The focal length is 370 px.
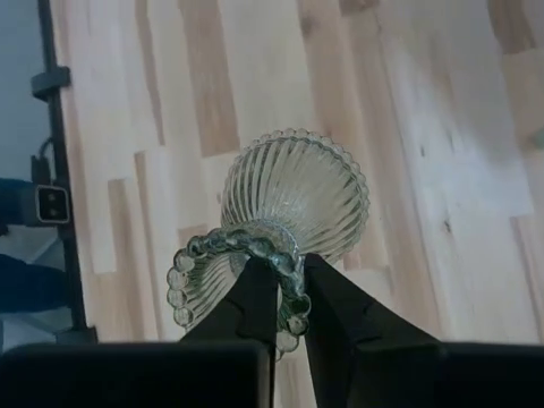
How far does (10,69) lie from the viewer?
1.593 meters

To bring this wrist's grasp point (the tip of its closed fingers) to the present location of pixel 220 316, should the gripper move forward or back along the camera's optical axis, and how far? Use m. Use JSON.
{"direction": "back", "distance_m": 0.043}

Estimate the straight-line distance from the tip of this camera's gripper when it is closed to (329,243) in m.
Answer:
0.032

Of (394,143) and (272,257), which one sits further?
(394,143)

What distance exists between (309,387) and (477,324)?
0.171m

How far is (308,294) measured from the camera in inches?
3.43

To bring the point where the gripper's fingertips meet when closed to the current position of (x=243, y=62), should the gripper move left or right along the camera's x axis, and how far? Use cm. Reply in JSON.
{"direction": "left", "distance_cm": 3.8}

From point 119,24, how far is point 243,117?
21.2 cm

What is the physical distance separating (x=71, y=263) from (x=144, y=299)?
0.111 meters

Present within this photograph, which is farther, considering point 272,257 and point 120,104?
point 120,104

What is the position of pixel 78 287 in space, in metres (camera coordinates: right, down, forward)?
(-0.241, 0.104, 0.442)

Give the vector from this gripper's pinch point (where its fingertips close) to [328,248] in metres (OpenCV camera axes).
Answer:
(0.015, -0.003, 0.027)

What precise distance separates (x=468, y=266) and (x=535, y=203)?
0.265 feet

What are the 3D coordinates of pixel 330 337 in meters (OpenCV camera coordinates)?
(0.011, 0.025, 0.070)

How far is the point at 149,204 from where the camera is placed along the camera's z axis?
0.428 metres

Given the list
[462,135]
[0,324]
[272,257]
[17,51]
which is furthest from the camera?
[17,51]

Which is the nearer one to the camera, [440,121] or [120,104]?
[440,121]

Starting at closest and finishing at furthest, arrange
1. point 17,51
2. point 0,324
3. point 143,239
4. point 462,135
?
point 462,135 < point 143,239 < point 0,324 < point 17,51

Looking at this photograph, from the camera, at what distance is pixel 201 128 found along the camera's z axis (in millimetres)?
419

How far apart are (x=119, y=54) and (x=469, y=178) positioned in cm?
42.3

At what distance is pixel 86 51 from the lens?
1.519 feet

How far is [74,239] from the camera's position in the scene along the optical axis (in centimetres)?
44.9

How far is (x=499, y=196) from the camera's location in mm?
347

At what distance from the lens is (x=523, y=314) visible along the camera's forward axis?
33.7 cm

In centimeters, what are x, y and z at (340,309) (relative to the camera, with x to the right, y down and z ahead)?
(1.3, 2.0, 7.0)

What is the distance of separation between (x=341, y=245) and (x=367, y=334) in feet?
0.255

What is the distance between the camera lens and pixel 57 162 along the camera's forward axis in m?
0.454
